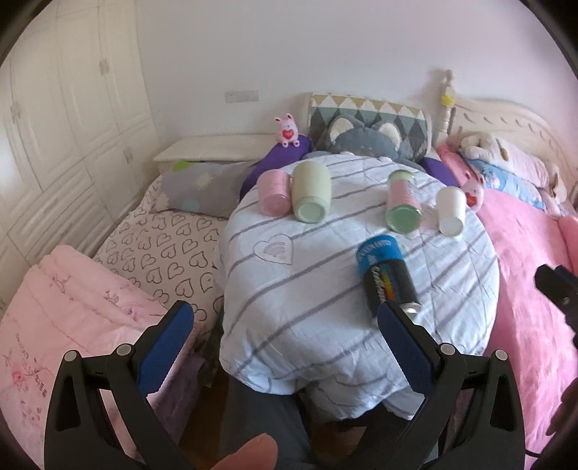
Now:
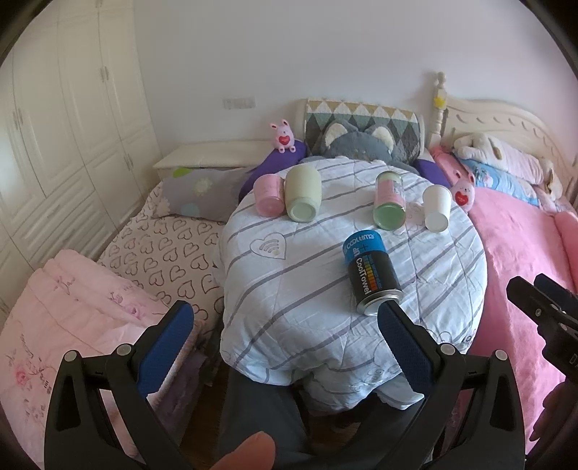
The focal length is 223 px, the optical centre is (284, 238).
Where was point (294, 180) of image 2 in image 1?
[302, 178]
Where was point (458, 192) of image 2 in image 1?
[467, 193]
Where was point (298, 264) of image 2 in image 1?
[306, 270]
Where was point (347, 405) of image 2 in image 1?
[352, 415]
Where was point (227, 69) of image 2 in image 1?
[229, 62]
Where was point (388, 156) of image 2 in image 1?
[395, 153]
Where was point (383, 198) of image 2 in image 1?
[398, 199]
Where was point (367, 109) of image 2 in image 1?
[374, 105]
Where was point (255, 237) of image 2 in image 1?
[259, 239]
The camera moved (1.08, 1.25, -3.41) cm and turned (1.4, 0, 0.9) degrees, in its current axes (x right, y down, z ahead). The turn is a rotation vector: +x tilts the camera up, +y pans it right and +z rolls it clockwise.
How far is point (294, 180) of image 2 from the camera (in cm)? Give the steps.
In image 1: (302, 178)
Lens distortion: small
With the camera's turn undone = (302, 178) rotated by (-1.4, 0, -0.9) degrees = (301, 184)
Shift in x = 301 - 294 = 7 px, too small to triangulate
Depth by eye ~ 42.8 cm
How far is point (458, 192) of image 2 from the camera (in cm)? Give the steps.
In image 1: (467, 193)
Lens distortion: too large to triangulate
Depth by eye ~ 61.9 cm
